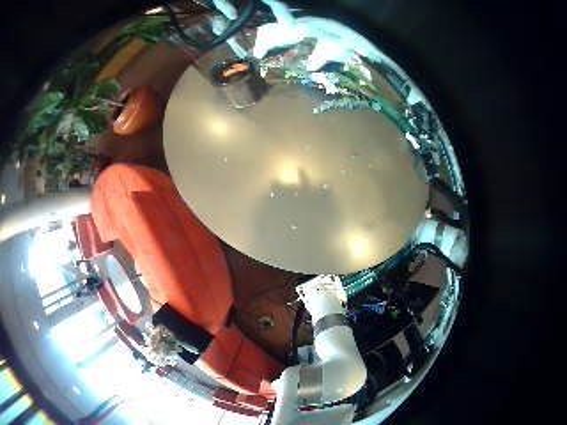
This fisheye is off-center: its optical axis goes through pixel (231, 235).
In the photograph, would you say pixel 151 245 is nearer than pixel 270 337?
Yes

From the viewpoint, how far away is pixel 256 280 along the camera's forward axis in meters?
1.126

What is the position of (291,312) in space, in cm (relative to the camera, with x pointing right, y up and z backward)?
(56.7, -72.9, -107.4)

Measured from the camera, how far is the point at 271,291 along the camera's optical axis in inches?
43.10

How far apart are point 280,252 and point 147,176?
1150 mm

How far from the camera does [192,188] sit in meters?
0.348

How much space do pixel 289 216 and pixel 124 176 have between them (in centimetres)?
138.9

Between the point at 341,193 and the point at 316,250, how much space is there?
0.139 m

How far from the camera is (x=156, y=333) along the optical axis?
695 mm

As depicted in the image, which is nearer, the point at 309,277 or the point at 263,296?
the point at 309,277

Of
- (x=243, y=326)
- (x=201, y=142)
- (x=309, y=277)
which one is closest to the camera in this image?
(x=201, y=142)

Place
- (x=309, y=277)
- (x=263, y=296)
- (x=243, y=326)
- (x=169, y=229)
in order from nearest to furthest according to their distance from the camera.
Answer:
(x=309, y=277) < (x=169, y=229) < (x=263, y=296) < (x=243, y=326)

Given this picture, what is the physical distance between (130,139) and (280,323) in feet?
9.794

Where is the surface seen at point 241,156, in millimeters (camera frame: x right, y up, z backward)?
(25, 185, -281)

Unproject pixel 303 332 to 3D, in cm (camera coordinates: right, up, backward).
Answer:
(73.1, -97.6, -103.8)

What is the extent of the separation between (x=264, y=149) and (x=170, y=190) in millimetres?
846

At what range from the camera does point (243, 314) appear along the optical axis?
1.275 metres

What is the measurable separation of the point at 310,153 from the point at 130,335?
4.607m

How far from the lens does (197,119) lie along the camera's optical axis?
0.289 m

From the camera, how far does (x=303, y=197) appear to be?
0.257 metres

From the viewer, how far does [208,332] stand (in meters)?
0.675

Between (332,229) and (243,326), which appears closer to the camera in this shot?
(332,229)

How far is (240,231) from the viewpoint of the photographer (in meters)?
0.329
